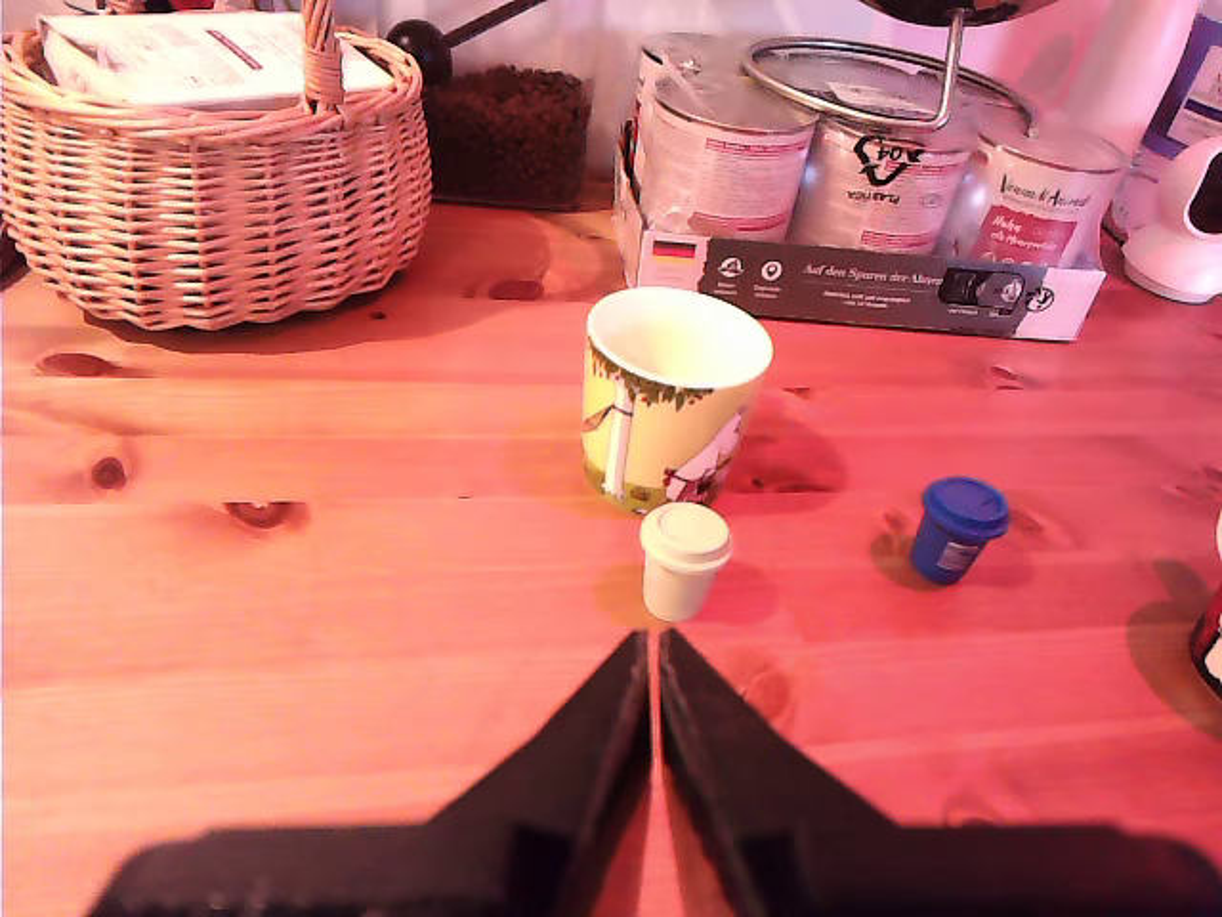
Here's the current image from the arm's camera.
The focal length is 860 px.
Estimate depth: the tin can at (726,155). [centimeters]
49.9 cm
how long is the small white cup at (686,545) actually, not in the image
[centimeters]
4.8 cm
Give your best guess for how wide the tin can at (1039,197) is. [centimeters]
8.6 cm
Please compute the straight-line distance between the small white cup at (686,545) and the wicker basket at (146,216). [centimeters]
29.2 cm
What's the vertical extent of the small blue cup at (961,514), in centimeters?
4.3 cm
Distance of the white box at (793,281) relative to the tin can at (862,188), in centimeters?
6.7 cm
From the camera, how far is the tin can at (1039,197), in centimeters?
52.2 cm
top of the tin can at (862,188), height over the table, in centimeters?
11.0 cm
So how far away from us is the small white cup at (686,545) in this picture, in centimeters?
32.6 cm
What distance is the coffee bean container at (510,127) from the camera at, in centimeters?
60.8 cm
